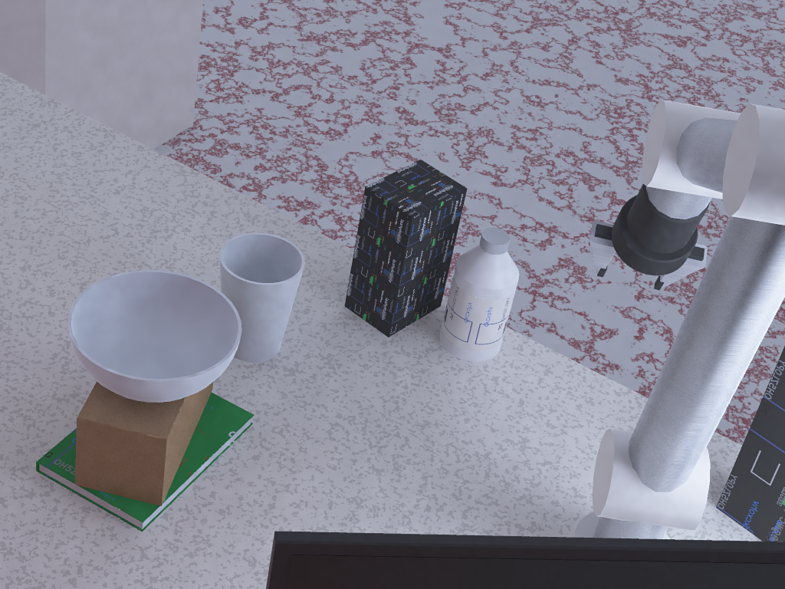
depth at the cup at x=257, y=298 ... 144 cm
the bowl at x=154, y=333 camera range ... 136 cm
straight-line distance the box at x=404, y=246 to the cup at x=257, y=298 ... 17 cm
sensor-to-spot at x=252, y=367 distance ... 150 cm
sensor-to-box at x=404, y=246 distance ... 150 cm
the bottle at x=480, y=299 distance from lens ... 151 cm
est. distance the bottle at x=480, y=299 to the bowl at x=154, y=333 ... 35 cm
